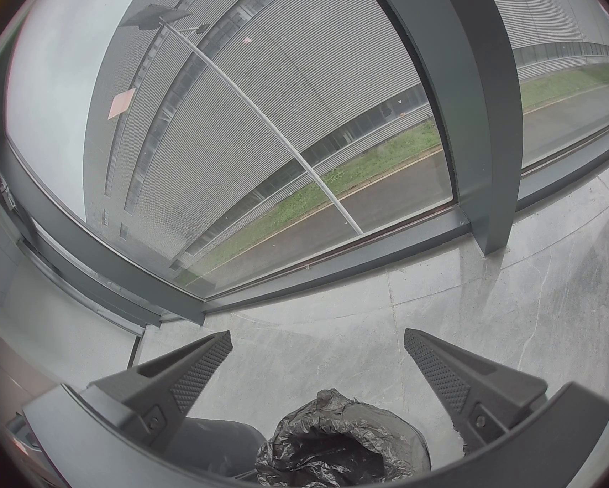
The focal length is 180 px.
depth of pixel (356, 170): 37.6 cm
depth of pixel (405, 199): 41.2 cm
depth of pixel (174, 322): 147.9 cm
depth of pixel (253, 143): 35.0 cm
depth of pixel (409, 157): 32.9 cm
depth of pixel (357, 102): 26.7 cm
